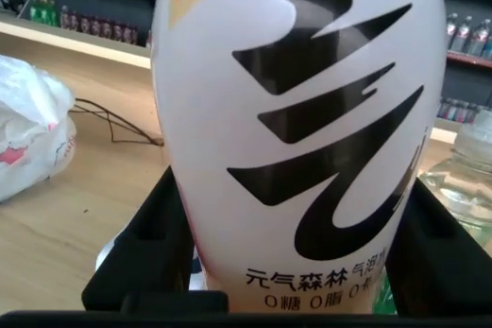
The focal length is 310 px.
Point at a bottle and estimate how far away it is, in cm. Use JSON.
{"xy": [300, 148], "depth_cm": 6.0}
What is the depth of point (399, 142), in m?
0.064
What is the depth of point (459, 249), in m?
0.073
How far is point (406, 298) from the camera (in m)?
0.082
